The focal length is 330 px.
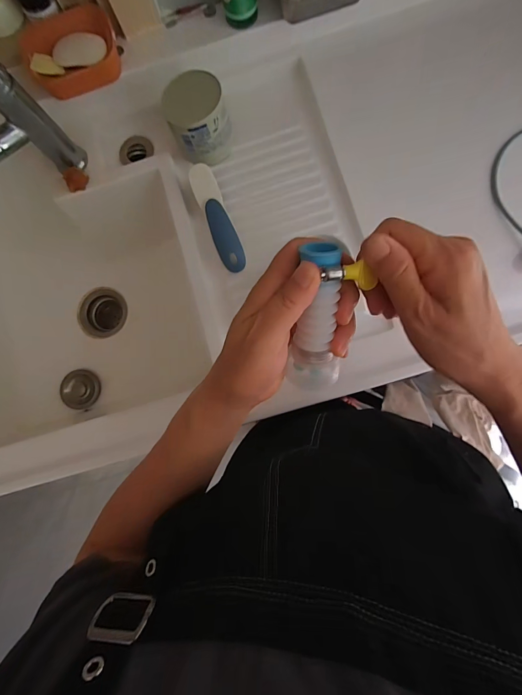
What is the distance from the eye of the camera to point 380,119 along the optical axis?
0.618m

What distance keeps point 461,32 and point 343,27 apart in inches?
7.52

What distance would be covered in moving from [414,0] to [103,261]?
0.763 m

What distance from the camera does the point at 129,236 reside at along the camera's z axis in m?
0.818

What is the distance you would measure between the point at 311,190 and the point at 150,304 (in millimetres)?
535

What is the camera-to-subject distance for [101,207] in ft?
2.496

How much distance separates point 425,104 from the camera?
577 mm

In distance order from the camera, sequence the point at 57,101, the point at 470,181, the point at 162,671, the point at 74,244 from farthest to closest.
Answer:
1. the point at 74,244
2. the point at 470,181
3. the point at 57,101
4. the point at 162,671

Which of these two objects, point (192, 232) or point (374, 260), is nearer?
point (374, 260)

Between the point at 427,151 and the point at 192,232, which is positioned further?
the point at 427,151

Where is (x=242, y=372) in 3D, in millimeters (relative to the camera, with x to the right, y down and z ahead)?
(-12, 16, 218)

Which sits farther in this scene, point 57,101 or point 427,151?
point 427,151

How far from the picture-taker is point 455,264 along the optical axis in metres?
0.184

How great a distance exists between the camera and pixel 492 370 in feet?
0.669

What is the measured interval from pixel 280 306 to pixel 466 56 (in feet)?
2.046

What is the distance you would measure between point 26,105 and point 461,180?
66.3cm

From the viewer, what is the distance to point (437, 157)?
589mm

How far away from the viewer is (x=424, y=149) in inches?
23.56

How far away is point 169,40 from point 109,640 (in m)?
0.703

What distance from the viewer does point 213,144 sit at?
1.644ft

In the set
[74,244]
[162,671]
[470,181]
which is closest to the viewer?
[162,671]

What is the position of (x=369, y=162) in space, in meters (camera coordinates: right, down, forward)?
(0.212, -0.362, 0.649)

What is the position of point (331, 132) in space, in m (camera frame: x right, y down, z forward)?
(0.138, -0.422, 0.650)
